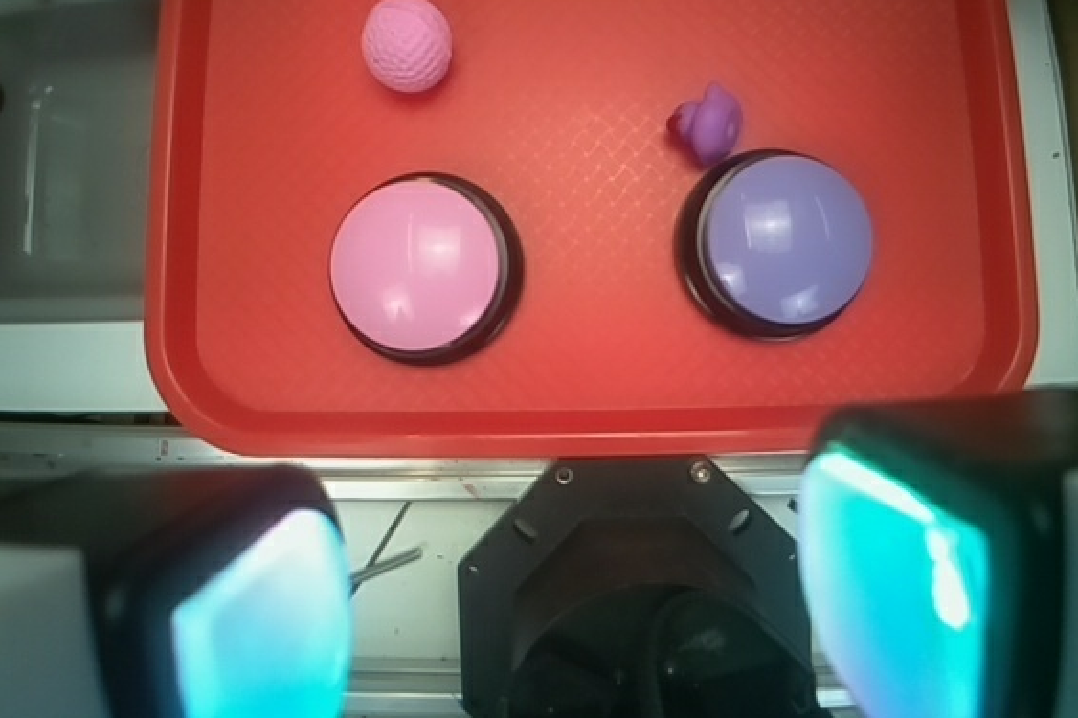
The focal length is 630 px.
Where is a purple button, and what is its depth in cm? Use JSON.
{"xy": [780, 238], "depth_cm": 26.1}
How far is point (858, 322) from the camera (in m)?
0.296
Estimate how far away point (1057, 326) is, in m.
0.305
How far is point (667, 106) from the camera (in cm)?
30.2
